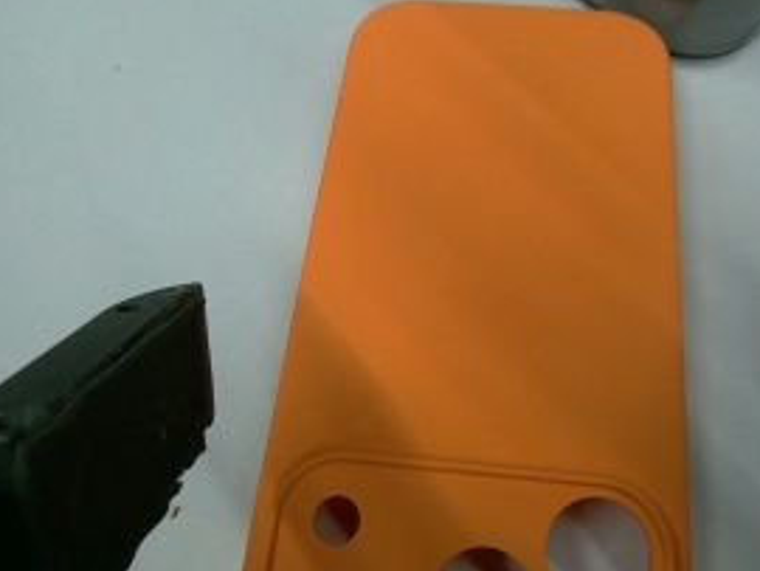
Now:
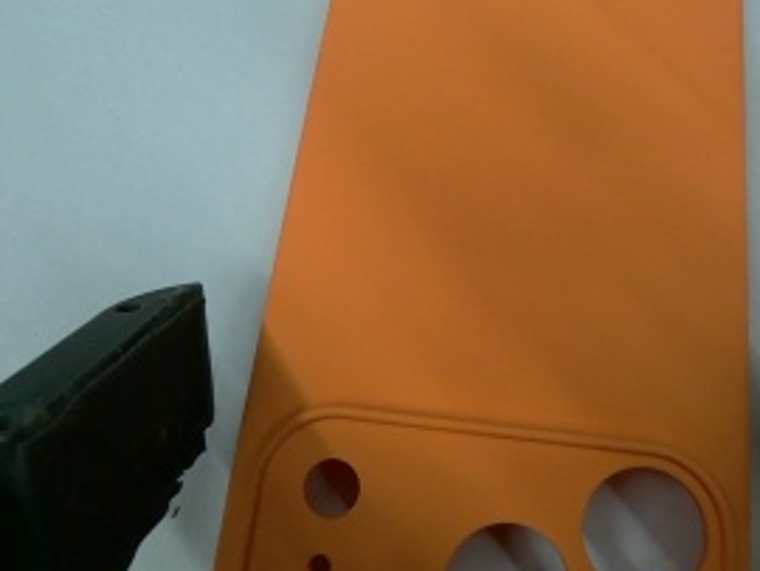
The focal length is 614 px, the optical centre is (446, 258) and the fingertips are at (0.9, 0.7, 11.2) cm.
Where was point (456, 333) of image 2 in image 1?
[442, 381]
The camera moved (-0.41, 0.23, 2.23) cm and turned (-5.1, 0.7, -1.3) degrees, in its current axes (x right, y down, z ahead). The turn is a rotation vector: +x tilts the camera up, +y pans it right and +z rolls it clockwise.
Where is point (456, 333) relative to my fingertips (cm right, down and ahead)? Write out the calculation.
Match in image 1: (442, 381)
Lens distortion: small
Without the rotation = (442, 381) rotated by (5.1, -0.7, 1.3) degrees = (432, 325)
Disparity in x = 432 - 456 = -24 px
Pixels from centre = 432 - 446 = -14 px
Depth = (focal length × move right - pixels from centre × move ahead) / disparity = (614 × (-0.41) - (-14) × 2.23) / (-24) = (-251.74 - (-31.22)) / (-24) = -220.52 / (-24) = 9.2 cm
Right of the camera = (x - centre x) × depth / focal length = (456 - 446) × 9.2 / 614 = 0.1 cm
Down from the camera = (y - centre y) × depth / focal length = (333 - 258) × 9.2 / 614 = 1.1 cm
From the fingertips = (right, down, depth) - fingertips = (0.1, 1.1, 9.2) - (0.9, 0.7, 11.2) = (-0.8, 0.4, -2.0) cm
Is that point where the fingertips would close? yes
